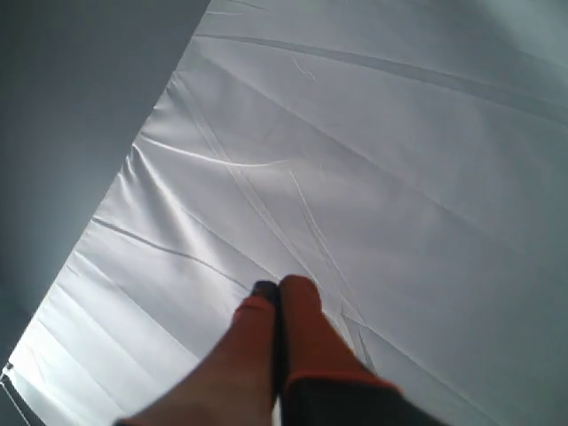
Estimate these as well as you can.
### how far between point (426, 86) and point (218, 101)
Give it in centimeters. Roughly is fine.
38 cm

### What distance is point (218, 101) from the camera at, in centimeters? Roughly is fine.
84 cm

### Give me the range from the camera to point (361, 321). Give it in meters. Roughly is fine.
0.74 m

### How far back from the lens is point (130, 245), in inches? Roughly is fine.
34 in

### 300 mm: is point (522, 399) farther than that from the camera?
Yes

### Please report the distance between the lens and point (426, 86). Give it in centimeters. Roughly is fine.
69 cm

